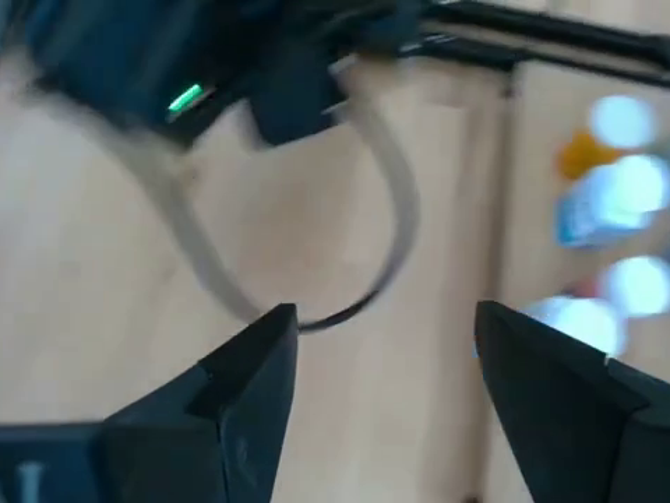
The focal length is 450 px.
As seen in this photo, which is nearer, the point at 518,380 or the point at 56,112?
the point at 518,380

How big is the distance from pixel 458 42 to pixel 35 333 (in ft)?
1.608

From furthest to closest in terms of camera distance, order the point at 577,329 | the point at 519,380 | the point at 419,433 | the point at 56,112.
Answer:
the point at 56,112
the point at 419,433
the point at 577,329
the point at 519,380

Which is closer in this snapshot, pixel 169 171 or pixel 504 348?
pixel 504 348

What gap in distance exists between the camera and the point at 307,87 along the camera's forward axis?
0.250m

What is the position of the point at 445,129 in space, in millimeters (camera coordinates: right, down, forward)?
(115, -126, 460)

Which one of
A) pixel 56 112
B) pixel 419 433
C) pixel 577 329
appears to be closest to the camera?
pixel 577 329

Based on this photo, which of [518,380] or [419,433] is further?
[419,433]

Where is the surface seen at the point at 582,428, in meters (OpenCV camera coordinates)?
(0.038, 0.027, 0.067)

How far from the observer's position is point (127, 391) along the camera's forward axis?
36.4cm

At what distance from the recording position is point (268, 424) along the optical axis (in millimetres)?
78

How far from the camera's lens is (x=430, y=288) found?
403 millimetres

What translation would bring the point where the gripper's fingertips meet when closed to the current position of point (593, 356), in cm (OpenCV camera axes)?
(3.0, 0.0, -3.5)

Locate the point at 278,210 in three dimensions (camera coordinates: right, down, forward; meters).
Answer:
(-0.052, -0.038, 0.422)

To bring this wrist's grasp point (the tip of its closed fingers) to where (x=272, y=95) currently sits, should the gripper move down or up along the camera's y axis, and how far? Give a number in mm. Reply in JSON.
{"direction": "up", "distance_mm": 103}

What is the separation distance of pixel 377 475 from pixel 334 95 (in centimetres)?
28.3

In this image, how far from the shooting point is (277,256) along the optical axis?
408 mm

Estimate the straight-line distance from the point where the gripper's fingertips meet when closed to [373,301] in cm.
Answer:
29.1

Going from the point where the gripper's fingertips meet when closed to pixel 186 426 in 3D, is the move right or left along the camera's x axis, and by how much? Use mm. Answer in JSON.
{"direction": "left", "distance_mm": 31}

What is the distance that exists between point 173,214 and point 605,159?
0.368m

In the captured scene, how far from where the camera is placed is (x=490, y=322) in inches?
3.90

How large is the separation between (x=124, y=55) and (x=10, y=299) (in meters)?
0.313

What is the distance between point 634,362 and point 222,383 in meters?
0.378

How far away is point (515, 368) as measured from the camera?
0.286ft

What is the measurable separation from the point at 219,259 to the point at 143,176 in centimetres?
11.2

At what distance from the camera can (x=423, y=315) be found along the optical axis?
39.5 cm

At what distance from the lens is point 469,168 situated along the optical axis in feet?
1.461
